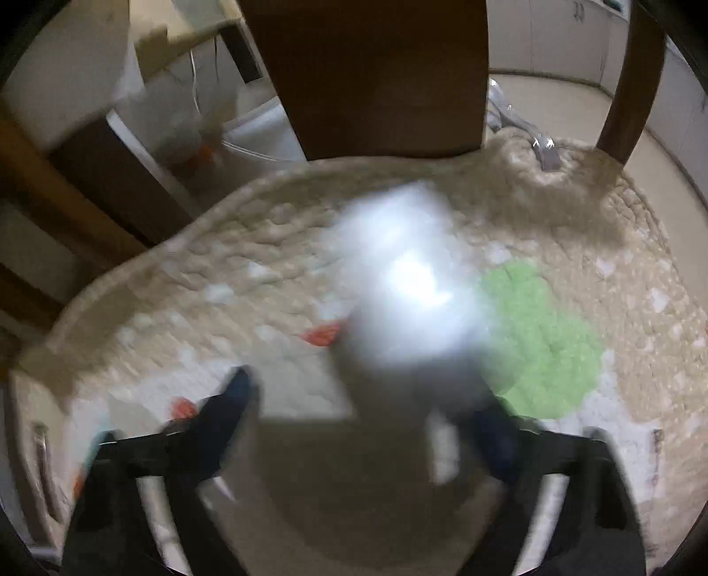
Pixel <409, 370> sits 4.6 in from the camera.
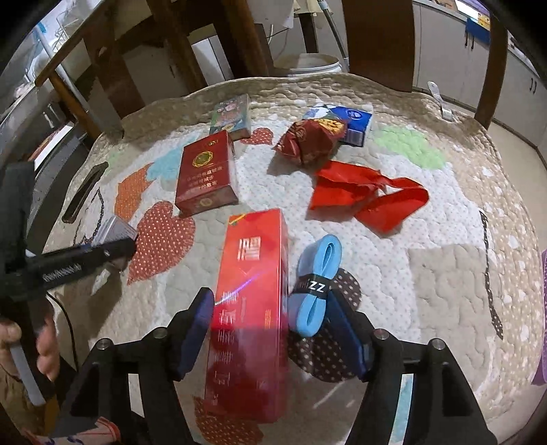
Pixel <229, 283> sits 5.0 in from the camera.
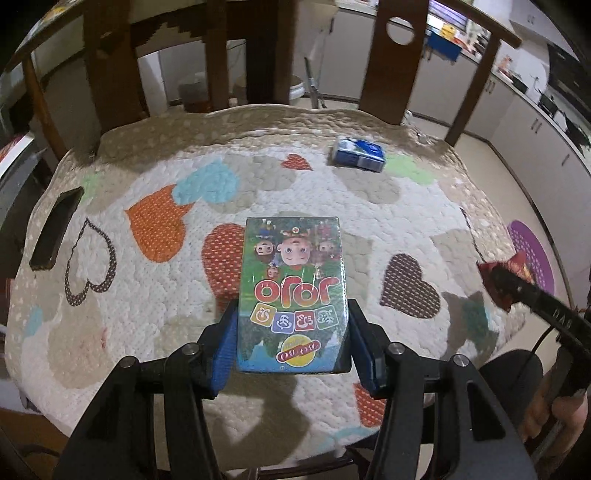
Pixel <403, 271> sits 8.7 in from the camera.
